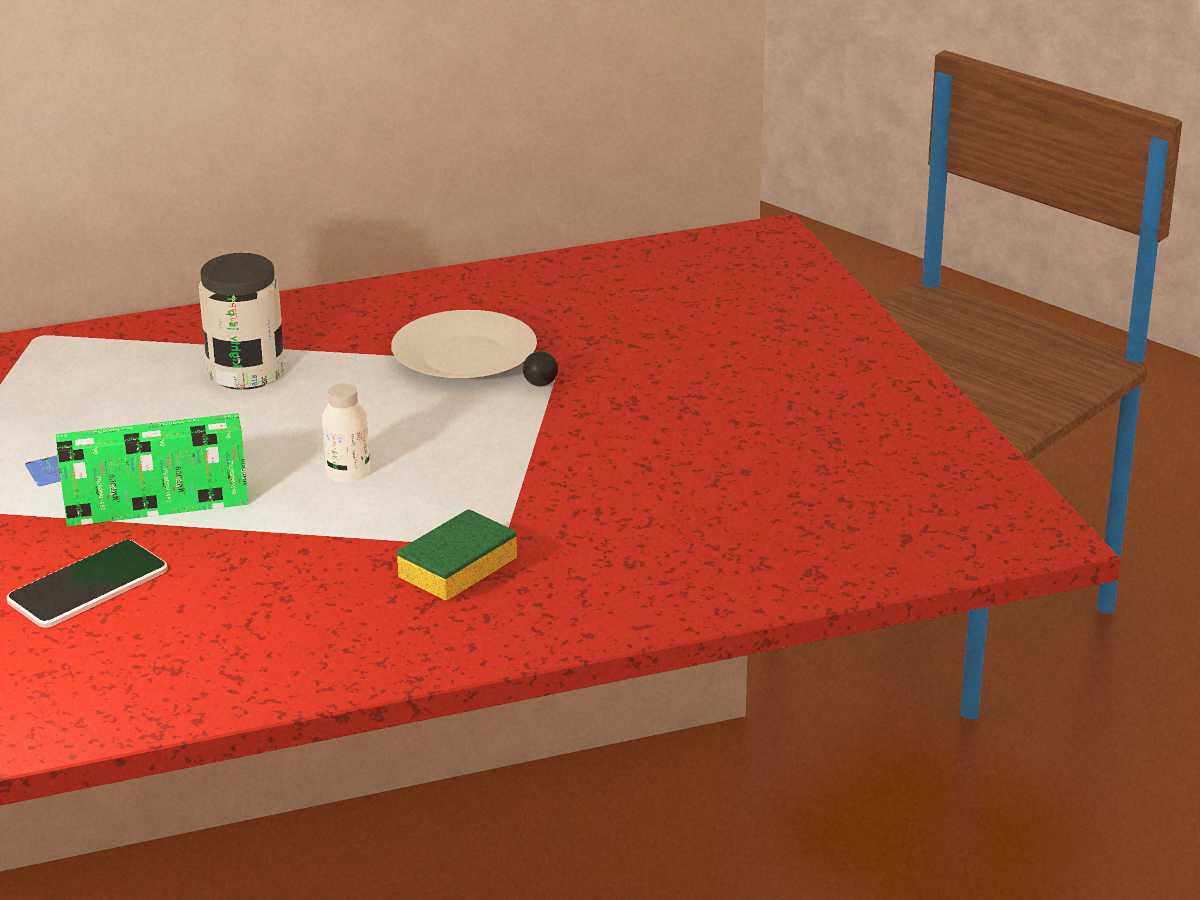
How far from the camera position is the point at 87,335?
2876 mm

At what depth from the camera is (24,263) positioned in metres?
3.005

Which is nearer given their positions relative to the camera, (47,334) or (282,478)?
(282,478)

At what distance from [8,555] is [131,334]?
47.7 cm

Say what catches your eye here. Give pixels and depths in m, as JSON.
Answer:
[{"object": "ball", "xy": [540, 368], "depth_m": 2.736}, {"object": "bottle", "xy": [345, 435], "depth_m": 2.556}]

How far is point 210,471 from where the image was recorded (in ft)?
8.263

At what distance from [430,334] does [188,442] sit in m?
0.438

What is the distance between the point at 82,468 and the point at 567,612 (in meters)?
0.522

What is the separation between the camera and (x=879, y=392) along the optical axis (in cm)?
274.5

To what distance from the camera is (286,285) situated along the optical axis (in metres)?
3.132

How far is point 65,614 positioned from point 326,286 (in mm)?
736

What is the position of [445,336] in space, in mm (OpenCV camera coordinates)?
(-180, -132, 2857)

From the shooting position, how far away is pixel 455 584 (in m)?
2.391

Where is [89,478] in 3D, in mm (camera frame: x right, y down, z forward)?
(-517, 29, 2491)

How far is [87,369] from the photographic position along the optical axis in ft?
9.200

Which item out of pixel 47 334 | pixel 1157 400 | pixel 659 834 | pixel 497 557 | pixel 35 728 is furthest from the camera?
pixel 1157 400

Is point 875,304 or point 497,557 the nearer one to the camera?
point 497,557

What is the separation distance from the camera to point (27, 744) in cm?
219.9
